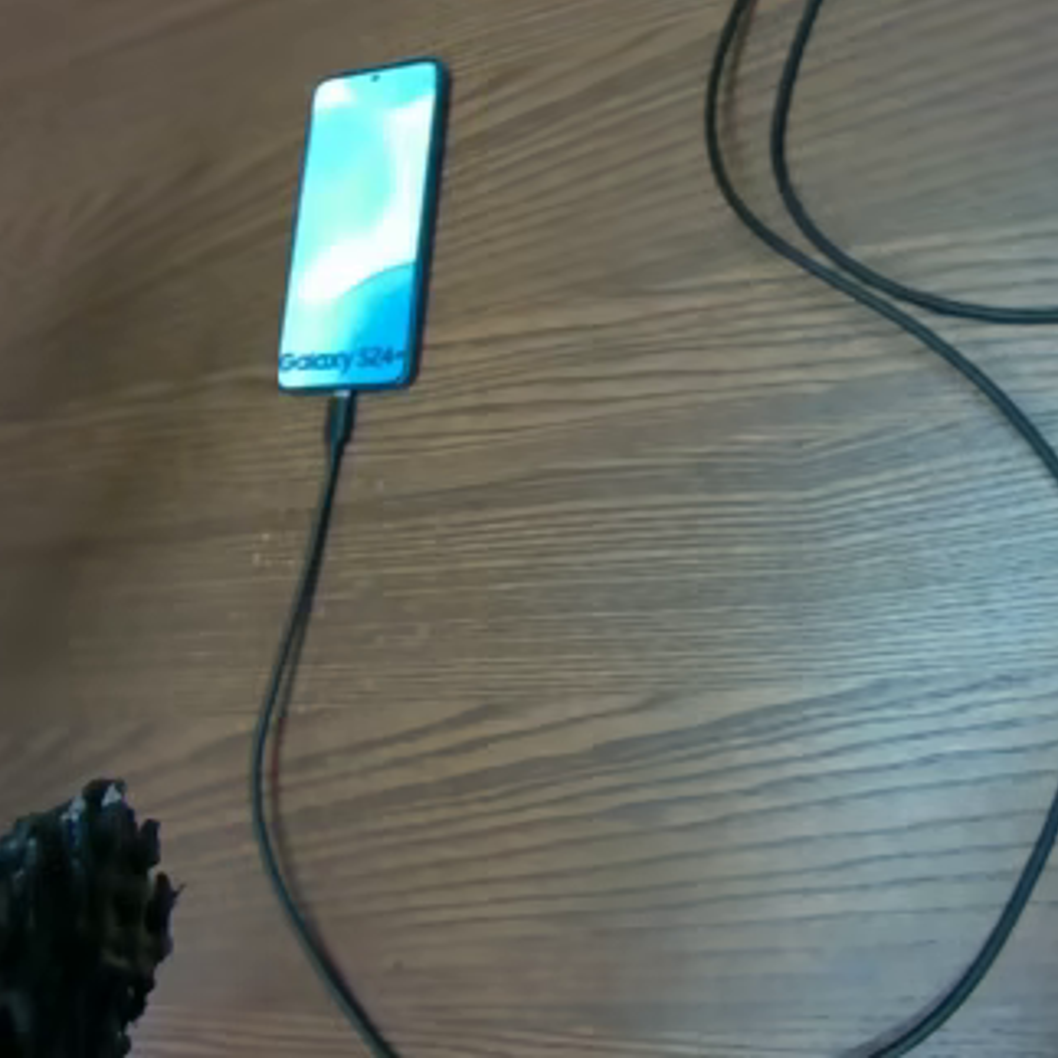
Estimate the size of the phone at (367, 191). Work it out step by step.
Real size ≈ 15.6 cm
Edges: (345, 388), (382, 69)
Size in the image = √((382 − 345)² + (388 − 69)²) = 321 px
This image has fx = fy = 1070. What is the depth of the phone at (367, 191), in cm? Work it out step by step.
Depth = focal length × real size ÷ size in the image = 1070 × 15.6 ÷ 321 = 52.0 cm
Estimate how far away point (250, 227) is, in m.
0.529
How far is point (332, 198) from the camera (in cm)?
50.1
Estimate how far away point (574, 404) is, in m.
0.441
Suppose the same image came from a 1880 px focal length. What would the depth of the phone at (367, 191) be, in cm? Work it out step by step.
Depth = focal length × real size ÷ size in the image = 1880 × 15.6 ÷ 321 = 91.4 cm
